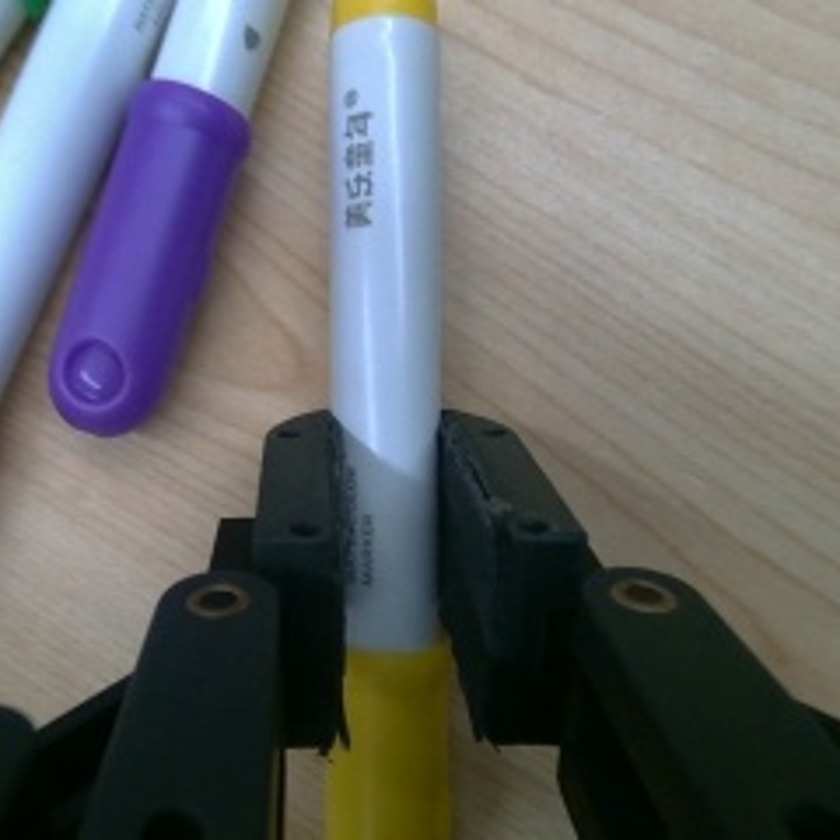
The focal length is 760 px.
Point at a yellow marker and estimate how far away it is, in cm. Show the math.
Position in the image: (390, 775)
Edges: (341, 420), (435, 420)
Size in the image = 435 - 341 = 94 px
Actual size: about 1.1 cm
Distance from the camera = focal length * actual size / size in the image = 760 * 1.1 / 94 = 8.9 cm
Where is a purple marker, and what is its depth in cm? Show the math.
Position in the image: (183, 138)
Edges: (103, 189), (219, 226)
Size in the image = sqrt((219 - 103)^2 + (226 - 189)^2) = 122 px
Actual size: about 1.6 cm
Distance from the camera = focal length * actual size / size in the image = 760 * 1.6 / 122 = 10.0 cm
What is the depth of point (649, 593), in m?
0.067
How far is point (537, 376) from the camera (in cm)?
11.1
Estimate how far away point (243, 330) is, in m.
0.113
